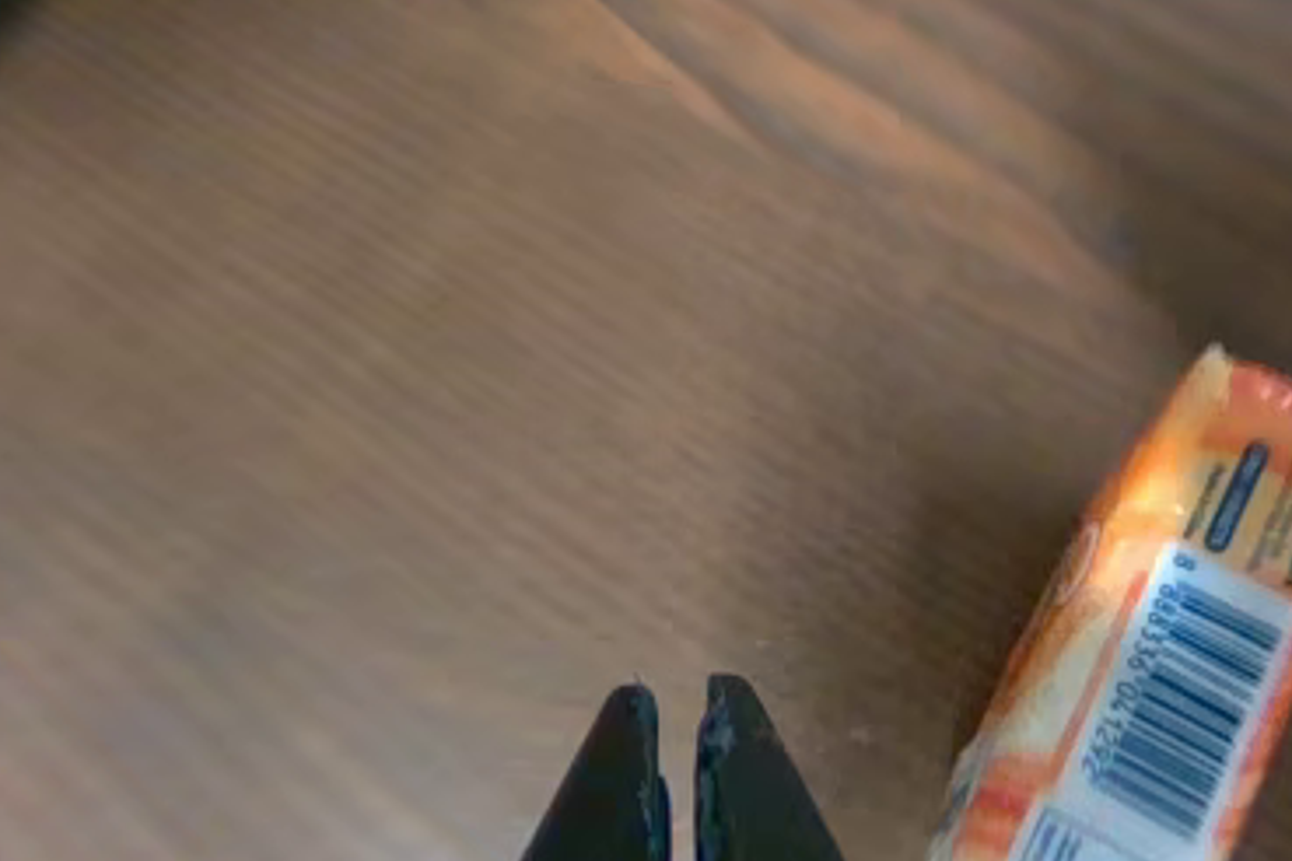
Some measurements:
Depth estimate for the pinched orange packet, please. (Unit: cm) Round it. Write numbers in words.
twelve centimetres
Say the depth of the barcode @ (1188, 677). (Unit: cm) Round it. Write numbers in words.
twelve centimetres
